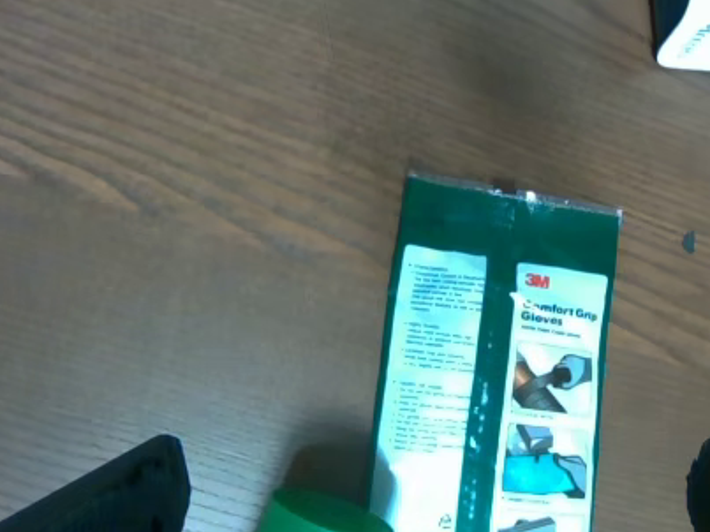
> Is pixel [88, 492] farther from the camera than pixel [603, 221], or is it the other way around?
Pixel [603, 221] is deeper.
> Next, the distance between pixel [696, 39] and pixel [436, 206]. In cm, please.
approx 20.6 cm
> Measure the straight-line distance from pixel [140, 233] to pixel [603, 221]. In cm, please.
Estimated: 28.1 cm.
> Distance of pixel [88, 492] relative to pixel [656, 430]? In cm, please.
Somewhere around 35.0 cm.
